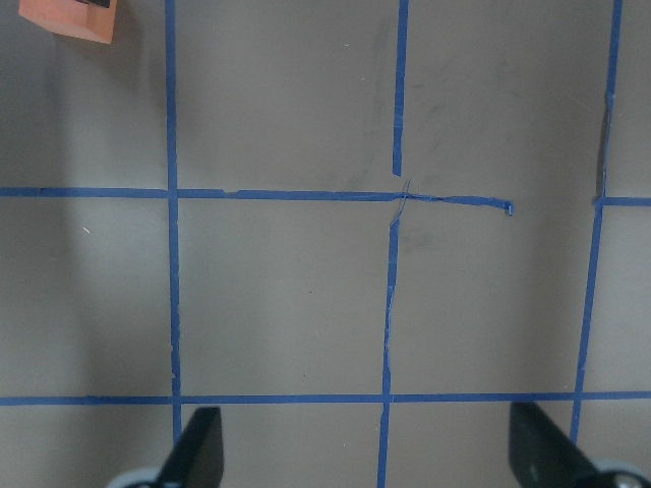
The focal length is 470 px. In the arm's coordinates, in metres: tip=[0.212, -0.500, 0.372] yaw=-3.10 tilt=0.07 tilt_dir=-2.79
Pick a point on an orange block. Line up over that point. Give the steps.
Orange block: pixel (68, 17)
Spot straight below the gripper: (318, 270)
Gap right in the image: about -0.224 m
Gap up in the image: about 0.246 m
Image right, in the arm's axes = (cos(yaw), sin(yaw)) = (cos(-3.10), sin(-3.10)) = (-0.999, -0.042)
Image up, in the arm's axes = (-sin(yaw), cos(yaw)) = (0.042, -0.999)
Move = gap right * image right + gap up * image up = -0.224 * (-0.999, -0.042) + 0.246 * (0.042, -0.999) = (0.234, -0.236) m
Goal = tip + move = (0.212, -0.500) + (0.234, -0.236) = (0.446, -0.736) m
Distance to move = sqrt(0.234^2 + (-0.236)^2) = 0.332 m
Lined up to begin with (within 0.02 m)? 0.332 >= 0.02, so no
